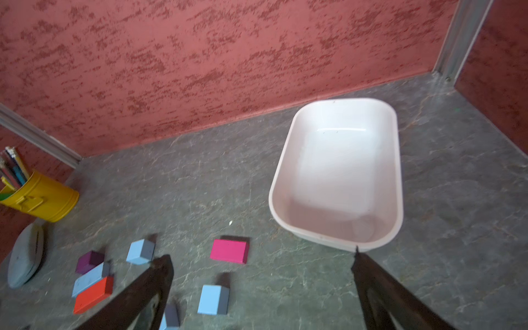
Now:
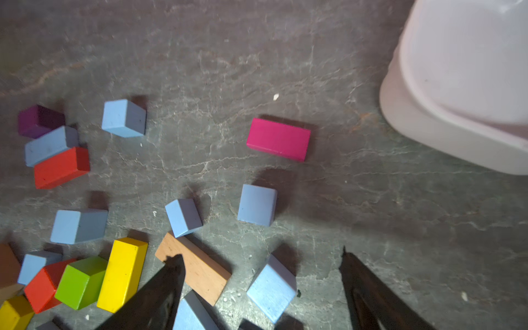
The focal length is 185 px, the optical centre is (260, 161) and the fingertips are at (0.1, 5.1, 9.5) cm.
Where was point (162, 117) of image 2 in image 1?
[163, 246]
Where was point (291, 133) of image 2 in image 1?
[235, 246]
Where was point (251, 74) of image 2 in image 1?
[217, 211]
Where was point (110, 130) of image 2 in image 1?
[131, 261]
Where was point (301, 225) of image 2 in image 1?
[245, 314]
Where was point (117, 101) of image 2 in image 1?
[138, 241]
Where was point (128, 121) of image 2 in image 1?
[142, 253]
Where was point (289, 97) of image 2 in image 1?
[238, 222]
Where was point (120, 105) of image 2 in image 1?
[140, 243]
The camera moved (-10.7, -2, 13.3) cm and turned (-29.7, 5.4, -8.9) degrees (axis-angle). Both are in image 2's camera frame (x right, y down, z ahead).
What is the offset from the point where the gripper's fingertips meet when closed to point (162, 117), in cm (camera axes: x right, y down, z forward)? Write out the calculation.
In image 1: (163, 246)
Lens distortion: small
Corrected for the turn = (163, 246) rotated by (29.7, -5.4, 8.9) degrees = (143, 130)
Disparity in x = 143 - 162 = -19 px
Pixels from centre = 143 - 260 = -117 px
Depth = (focal length * move right - pixels from centre * move ahead) / disparity = (185 * (-10.7) - (-117) * 13.3) / (-19) = (-1979.5 - (-1556.1)) / (-19) = -423.4 / (-19) = 22.3 cm
Right of the camera: about -11.8 cm
Down from the camera: about -4.9 cm
Offset = (right, down, depth) - fingertips = (-11.8, -4.9, 22.3) - (0.1, 5.1, 9.5) = (-11.9, -10.0, 12.8) cm
Would closing now pinch that exact spot? no
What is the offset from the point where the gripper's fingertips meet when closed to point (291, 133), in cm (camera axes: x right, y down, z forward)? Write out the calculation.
In image 1: (235, 246)
Lens distortion: small
Corrected for the turn = (235, 246) rotated by (29.7, -5.4, 8.9) degrees = (215, 140)
Disparity in x = 215 - 291 = -76 px
Pixels from centre = 215 - 260 = -45 px
Depth = (focal length * move right - pixels from centre * move ahead) / disparity = (185 * (-10.7) - (-45) * 13.3) / (-76) = (-1979.5 - (-598.5)) / (-76) = -1381 / (-76) = 18.2 cm
Right of the camera: about 3.1 cm
Down from the camera: about -2.6 cm
Offset = (right, down, depth) - fingertips = (3.1, -2.6, 18.2) - (0.1, 5.1, 9.5) = (3.0, -7.7, 8.7) cm
Would closing now pinch that exact spot? no
